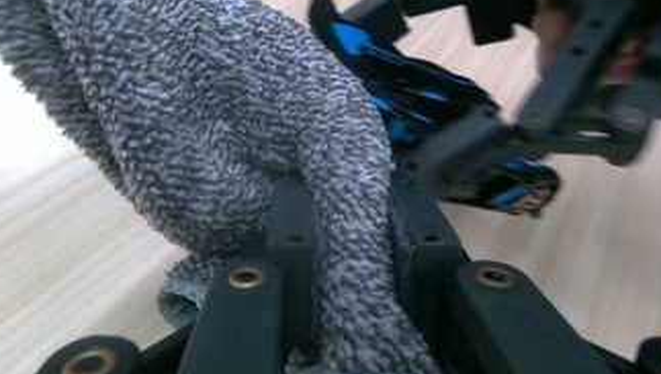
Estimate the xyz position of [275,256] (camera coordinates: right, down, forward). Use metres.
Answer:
(-0.010, 0.012, 0.076)

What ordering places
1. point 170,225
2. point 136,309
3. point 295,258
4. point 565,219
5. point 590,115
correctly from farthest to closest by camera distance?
point 565,219 > point 136,309 > point 590,115 > point 170,225 > point 295,258

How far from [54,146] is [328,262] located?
0.687ft

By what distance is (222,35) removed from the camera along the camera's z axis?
0.332 feet

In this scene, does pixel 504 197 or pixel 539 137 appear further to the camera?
pixel 504 197

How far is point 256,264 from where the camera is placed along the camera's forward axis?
0.073 m

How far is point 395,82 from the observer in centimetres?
15.9

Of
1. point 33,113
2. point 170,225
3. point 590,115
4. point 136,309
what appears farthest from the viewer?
point 33,113

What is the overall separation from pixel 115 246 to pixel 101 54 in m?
0.136

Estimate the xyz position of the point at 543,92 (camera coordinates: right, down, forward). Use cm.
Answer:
(6.1, -2.7, 13.0)

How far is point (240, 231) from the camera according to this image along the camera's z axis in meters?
0.105

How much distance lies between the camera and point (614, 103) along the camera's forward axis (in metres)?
0.123

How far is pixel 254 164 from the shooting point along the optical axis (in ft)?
0.359

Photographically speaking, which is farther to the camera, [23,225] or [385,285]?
[23,225]

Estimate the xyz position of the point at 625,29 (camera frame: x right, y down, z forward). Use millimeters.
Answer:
(85, -46, 132)

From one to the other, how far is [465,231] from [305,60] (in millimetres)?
181

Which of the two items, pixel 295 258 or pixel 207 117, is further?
pixel 207 117

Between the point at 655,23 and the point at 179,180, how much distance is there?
140 mm

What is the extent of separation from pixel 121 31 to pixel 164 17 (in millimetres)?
10

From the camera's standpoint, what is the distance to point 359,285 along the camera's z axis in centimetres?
8.2

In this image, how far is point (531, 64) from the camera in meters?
0.389

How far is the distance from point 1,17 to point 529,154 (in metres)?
0.145

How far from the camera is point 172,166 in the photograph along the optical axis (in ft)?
0.319
